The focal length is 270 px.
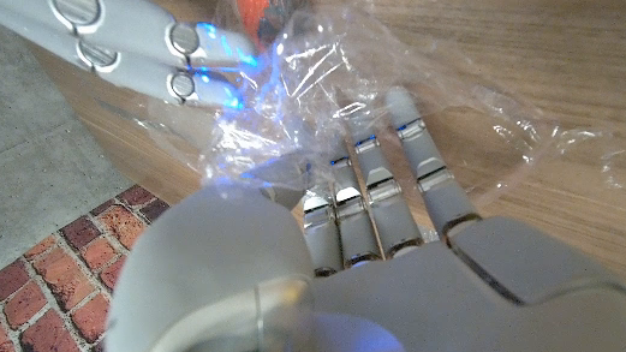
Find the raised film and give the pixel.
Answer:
[308,72]

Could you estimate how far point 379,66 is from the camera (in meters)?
0.149

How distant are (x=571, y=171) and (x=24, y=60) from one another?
2.997ft

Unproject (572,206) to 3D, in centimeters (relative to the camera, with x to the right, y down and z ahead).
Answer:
(14.9, 1.6, 14.6)

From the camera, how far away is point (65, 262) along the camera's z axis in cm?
60.5

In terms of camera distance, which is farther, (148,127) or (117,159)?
(117,159)

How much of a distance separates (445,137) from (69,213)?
901 millimetres

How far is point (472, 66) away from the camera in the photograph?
142 mm

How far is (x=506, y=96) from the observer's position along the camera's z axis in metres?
0.139

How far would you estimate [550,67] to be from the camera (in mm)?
123

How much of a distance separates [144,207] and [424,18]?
0.758 metres

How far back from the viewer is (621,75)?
110mm

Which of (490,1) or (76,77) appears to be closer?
(490,1)

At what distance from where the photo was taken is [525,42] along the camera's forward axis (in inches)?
4.88

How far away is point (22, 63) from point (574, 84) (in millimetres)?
901

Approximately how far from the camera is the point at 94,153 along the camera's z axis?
0.753 m

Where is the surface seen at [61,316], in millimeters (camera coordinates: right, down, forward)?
(-479, 249, 515)

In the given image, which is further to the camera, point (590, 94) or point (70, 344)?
point (70, 344)
